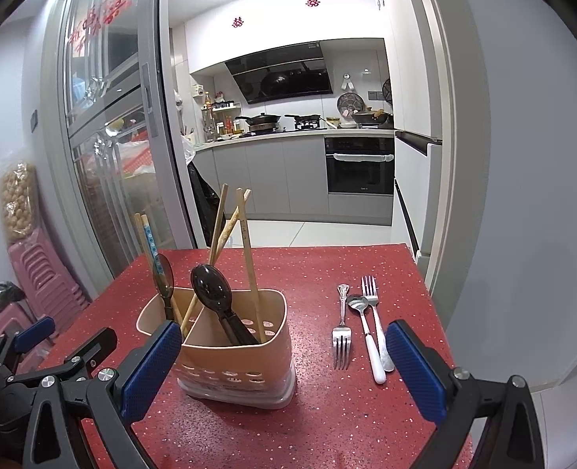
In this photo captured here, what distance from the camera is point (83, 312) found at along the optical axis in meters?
0.417

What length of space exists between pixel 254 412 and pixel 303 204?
75.83 inches

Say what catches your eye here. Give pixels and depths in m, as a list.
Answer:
- caddy [242,363]: 0.192 m
- table [368,426]: 0.200 m
- forks [341,339]: 0.311 m

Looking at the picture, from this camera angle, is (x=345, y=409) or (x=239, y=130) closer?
(x=345, y=409)

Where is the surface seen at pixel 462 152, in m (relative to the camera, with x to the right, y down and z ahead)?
(0.276, -0.136, 0.297)

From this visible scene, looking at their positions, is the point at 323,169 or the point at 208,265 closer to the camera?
the point at 208,265

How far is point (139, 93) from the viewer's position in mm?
497

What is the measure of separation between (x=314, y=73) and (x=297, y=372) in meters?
2.404

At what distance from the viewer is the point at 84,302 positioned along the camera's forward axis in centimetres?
110.1

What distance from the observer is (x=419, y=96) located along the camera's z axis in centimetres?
47.6

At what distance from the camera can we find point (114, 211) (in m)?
0.762

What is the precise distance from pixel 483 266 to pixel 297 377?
0.391m

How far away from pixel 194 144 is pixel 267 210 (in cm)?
103.2

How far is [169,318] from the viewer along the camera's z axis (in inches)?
9.80

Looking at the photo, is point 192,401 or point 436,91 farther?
point 436,91

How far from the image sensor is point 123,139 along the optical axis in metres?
0.630

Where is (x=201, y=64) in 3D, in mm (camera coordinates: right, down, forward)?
(-829, -1698, 1850)

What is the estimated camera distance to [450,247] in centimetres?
37.1
